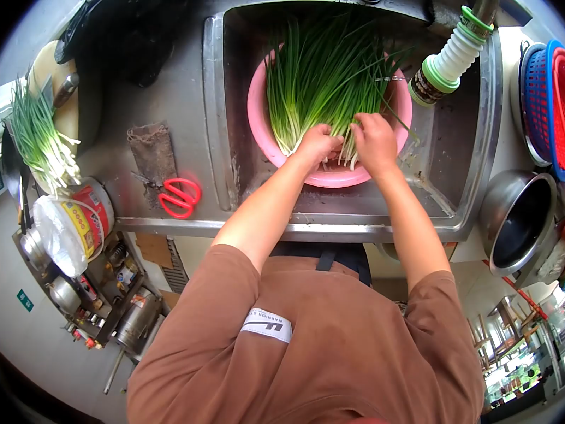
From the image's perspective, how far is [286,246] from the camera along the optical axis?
1.963 feet

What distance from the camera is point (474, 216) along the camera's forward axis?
0.382 metres

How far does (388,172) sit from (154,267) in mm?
2080

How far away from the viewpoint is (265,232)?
0.334m

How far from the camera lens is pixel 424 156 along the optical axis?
0.524 meters

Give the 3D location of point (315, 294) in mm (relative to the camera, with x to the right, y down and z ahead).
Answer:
(46, 118, 296)

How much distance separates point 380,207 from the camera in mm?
450

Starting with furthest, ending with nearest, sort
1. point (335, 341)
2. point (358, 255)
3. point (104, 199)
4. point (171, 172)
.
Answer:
point (358, 255)
point (104, 199)
point (171, 172)
point (335, 341)

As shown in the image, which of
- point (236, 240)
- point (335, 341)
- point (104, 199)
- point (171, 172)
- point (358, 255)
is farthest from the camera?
point (358, 255)

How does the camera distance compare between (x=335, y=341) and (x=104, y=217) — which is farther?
(x=104, y=217)

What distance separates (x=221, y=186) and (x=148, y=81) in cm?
27.0

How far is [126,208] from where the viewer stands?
0.535 metres

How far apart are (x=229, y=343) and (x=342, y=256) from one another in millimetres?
425

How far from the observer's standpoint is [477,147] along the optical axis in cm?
31.4

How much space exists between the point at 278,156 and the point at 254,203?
0.177m

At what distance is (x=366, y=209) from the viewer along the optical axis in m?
0.442

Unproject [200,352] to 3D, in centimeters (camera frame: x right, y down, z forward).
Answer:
(-8.1, 13.4, 16.9)

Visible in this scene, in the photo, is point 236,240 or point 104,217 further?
point 104,217

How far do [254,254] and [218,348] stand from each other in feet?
0.527

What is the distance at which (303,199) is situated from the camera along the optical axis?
0.503m

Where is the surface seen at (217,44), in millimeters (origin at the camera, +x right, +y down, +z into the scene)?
(-113, -285, 279)

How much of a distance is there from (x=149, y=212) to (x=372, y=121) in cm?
61.2
